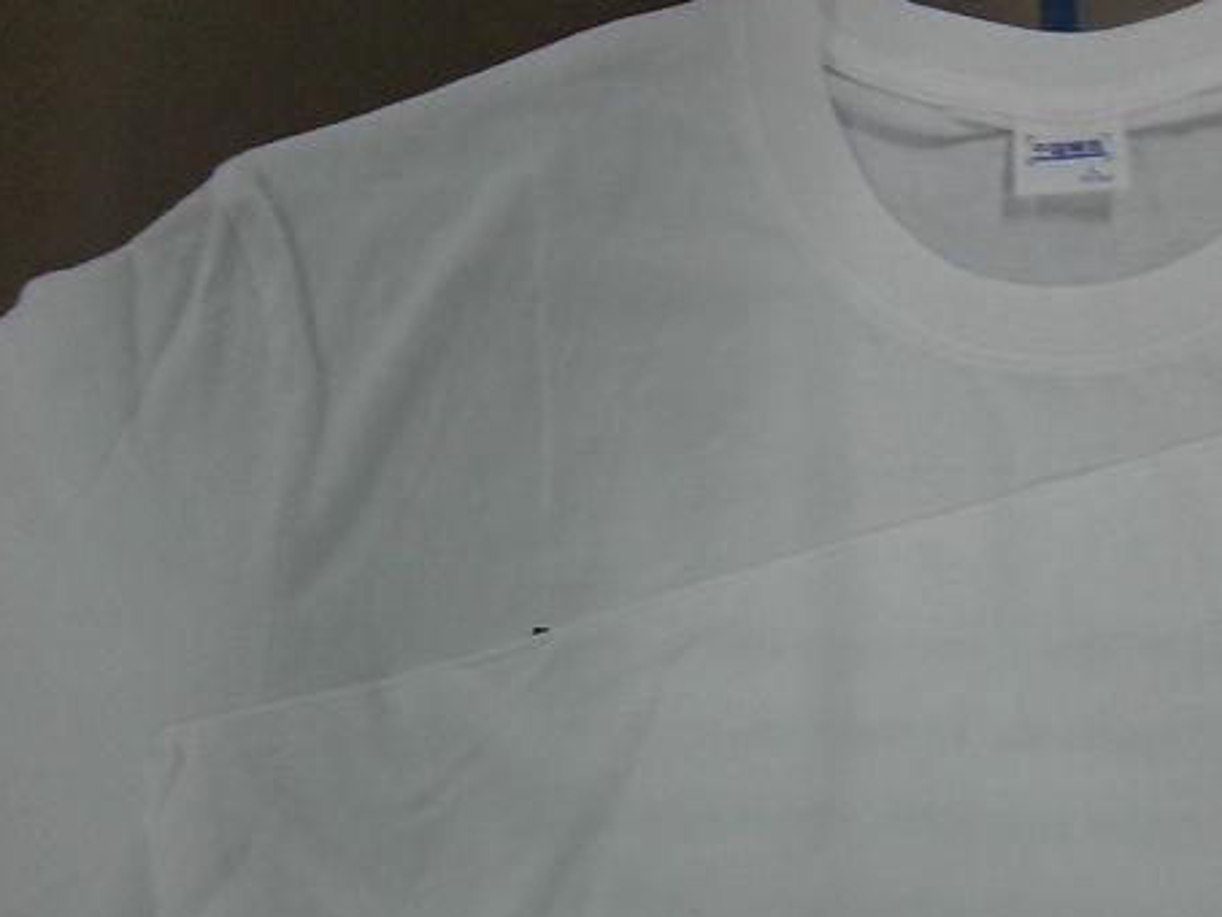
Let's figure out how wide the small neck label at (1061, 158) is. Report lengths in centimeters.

Approximately 1.9 centimeters.

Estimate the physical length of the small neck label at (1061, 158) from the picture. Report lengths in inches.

Approximately 1.2 inches.

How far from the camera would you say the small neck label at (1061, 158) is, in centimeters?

Approximately 34.8 centimeters.

